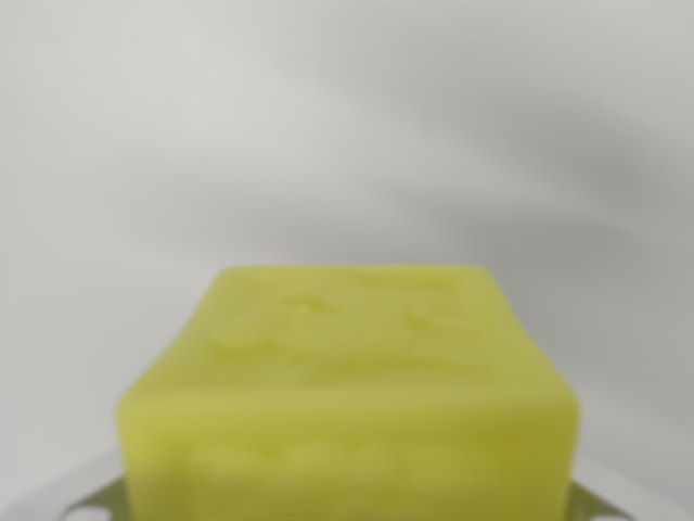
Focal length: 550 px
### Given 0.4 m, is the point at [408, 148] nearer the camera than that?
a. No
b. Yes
b

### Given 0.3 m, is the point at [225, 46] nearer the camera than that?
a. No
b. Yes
b

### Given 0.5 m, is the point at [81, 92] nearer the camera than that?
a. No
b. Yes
b

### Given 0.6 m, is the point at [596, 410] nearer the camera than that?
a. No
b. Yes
b

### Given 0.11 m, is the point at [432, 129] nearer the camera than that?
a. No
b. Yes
a

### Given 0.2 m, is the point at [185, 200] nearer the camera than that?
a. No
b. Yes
a

